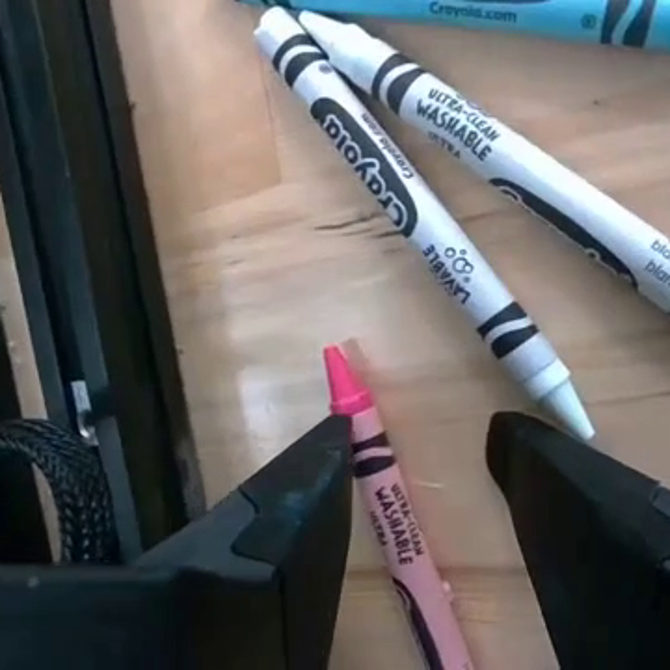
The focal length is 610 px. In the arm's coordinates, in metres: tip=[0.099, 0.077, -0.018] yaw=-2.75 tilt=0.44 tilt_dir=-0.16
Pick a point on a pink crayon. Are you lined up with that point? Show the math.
Pink crayon: at (417, 579)
Going straight down, the gripper lands at: (441, 441)
Error right in the image: about -0.004 m
Error up in the image: about -0.028 m
Image right, in the arm's axes = (cos(yaw), sin(yaw)) = (cos(-2.75), sin(-2.75)) = (-0.924, -0.382)
Image up, in the arm's axes = (-sin(yaw), cos(yaw)) = (0.382, -0.924)
Move = error right * image right + error up * image up = -0.004 * (-0.924, -0.382) + (-0.028) * (0.382, -0.924) = (-0.007, 0.027) m
Goal = tip + move = (0.099, 0.077) + (-0.007, 0.027) = (0.092, 0.104) m
Length of the move = sqrt((-0.007)^2 + 0.027^2) = 0.028 m
Lined up (within 0.02 m)? 0.028 >= 0.02, so no
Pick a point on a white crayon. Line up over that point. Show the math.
White crayon: at (462, 272)
Going straight down, the gripper lands at: (441, 441)
Error right in the image: about 0.004 m
Error up in the image: about 0.031 m
Image right, in the arm's axes = (cos(yaw), sin(yaw)) = (cos(-2.75), sin(-2.75)) = (-0.924, -0.382)
Image up, in the arm's axes = (-sin(yaw), cos(yaw)) = (0.382, -0.924)
Move = error right * image right + error up * image up = 0.004 * (-0.924, -0.382) + 0.031 * (0.382, -0.924) = (0.008, -0.030) m
Goal = tip + move = (0.099, 0.077) + (0.008, -0.030) = (0.107, 0.047) m
Length of the move = sqrt(0.008^2 + (-0.030)^2) = 0.031 m
Lined up already (within 0.02 m)? 0.031 >= 0.02, so no
